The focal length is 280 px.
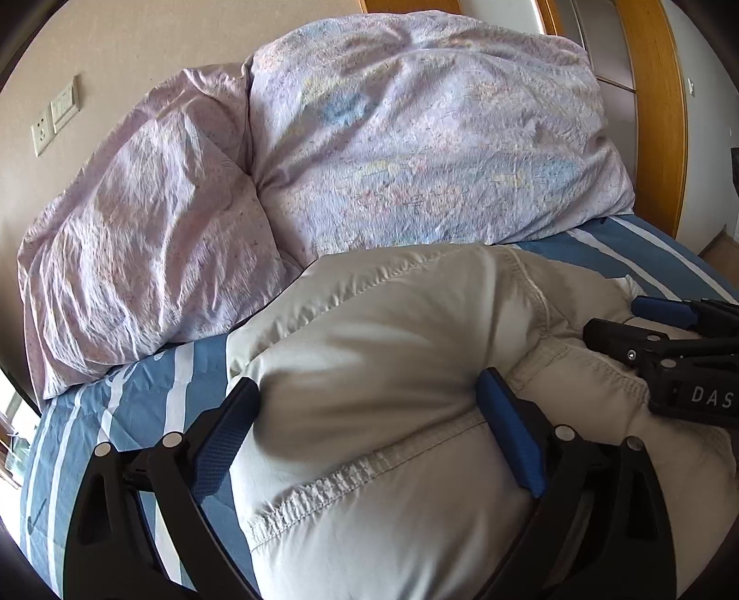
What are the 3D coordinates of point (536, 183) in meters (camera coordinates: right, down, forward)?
(0.190, -0.132, 0.261)

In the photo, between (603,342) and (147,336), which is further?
(147,336)

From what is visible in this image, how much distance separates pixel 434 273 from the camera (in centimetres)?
13.3

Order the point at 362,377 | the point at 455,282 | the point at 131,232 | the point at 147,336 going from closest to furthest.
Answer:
the point at 362,377, the point at 455,282, the point at 131,232, the point at 147,336

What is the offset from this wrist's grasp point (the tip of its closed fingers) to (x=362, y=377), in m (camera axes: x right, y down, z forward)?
(-0.002, -0.006, -0.029)

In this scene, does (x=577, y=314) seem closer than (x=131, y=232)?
Yes

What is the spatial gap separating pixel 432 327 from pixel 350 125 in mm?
254

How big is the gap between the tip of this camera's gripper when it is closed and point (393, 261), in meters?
0.056

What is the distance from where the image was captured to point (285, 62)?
21.8 cm

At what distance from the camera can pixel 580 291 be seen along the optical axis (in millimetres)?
137

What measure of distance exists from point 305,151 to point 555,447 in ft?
1.054

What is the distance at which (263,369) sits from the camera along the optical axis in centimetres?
11.7

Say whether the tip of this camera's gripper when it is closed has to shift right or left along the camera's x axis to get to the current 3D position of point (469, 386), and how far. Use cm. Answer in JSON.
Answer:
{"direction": "right", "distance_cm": 4.1}

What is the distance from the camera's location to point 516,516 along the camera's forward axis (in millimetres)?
63

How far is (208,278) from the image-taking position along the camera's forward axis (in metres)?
0.249

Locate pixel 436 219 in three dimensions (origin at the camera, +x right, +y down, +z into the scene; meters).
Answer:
(0.068, -0.082, 0.274)

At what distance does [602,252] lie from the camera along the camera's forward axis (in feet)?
0.864

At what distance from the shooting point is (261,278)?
0.271 m

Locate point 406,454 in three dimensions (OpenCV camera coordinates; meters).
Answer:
(0.013, 0.053, 0.087)

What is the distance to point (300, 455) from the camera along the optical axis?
3.56 inches

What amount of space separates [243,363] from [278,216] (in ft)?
0.669

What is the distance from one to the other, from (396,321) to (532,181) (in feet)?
0.873

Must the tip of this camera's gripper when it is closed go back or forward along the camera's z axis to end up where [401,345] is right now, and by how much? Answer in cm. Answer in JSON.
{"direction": "back", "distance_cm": 2.2}

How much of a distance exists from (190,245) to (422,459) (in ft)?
0.913

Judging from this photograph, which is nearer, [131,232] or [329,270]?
[329,270]

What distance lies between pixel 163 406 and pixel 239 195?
0.243m

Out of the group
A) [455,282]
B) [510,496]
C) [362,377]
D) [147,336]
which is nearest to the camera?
[510,496]
